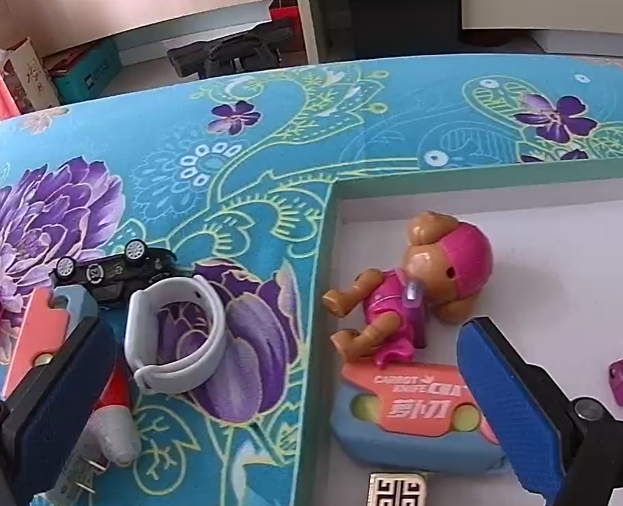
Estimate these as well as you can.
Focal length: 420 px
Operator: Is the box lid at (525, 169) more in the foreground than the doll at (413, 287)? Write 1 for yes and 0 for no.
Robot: 0
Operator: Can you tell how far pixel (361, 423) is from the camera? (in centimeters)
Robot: It's about 14.3 cm away.
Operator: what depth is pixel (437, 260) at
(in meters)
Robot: It's 0.166 m away.
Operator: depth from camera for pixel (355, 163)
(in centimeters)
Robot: 26.0 cm from the camera.
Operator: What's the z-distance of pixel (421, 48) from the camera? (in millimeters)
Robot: The camera is 1113 mm from pixel (421, 48).
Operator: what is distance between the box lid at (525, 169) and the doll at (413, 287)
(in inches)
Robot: It comes to 4.0 in.
